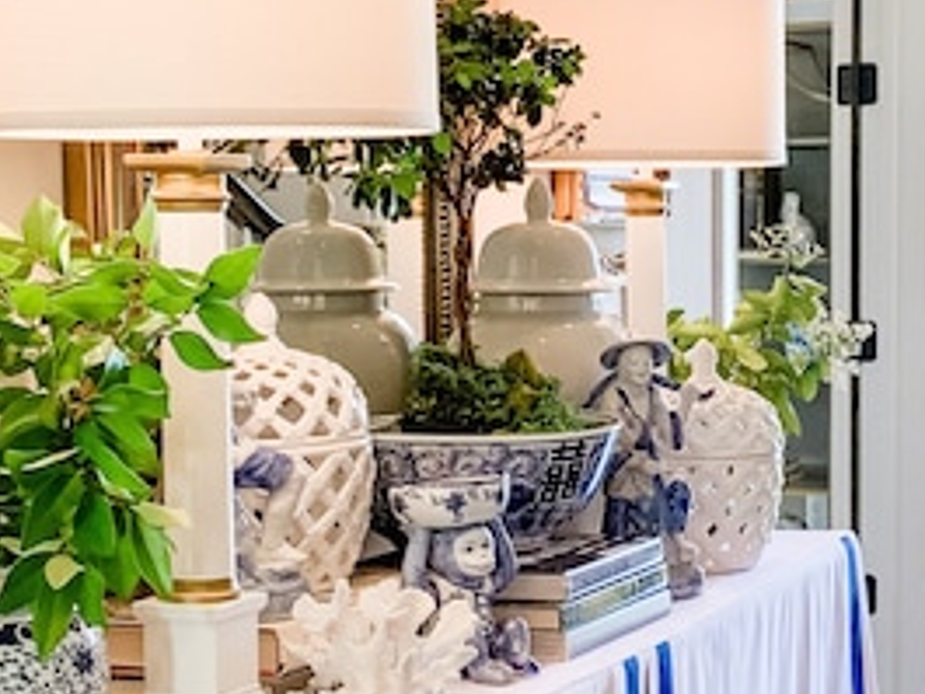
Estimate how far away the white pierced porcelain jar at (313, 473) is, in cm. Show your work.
Edges: (262, 293), (274, 614)
True size ≈ 28.7 cm
Size in pixels = √((274 − 262)² + (614 − 293)²) = 321 px
Focal length ≈ 2330 px
Depth = focal length × true size / size in pixels = 2330 × 28.7 / 321 = 208.3 cm
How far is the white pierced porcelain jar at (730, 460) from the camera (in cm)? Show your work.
Edges: (712, 345), (705, 575)
True size ≈ 27.4 cm
Size in pixels = √((712 − 705)² + (575 − 345)²) = 230 px
Depth = focal length × true size / size in pixels = 2330 × 27.4 / 230 = 277.6 cm
